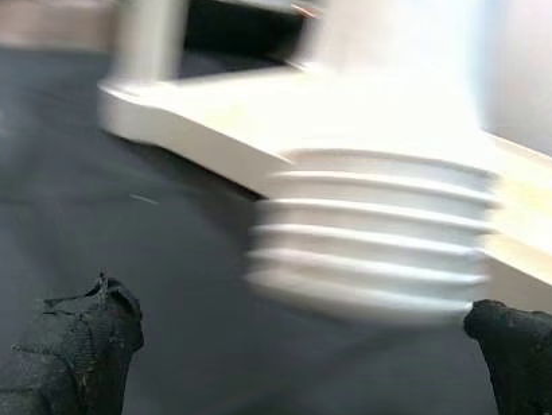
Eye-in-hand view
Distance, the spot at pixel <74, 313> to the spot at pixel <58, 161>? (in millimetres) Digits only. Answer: 338
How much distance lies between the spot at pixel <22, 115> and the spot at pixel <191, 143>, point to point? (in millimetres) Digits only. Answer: 141
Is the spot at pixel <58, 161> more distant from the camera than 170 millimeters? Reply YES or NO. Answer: YES
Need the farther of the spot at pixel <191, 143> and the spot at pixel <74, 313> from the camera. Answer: spot at pixel <191, 143>
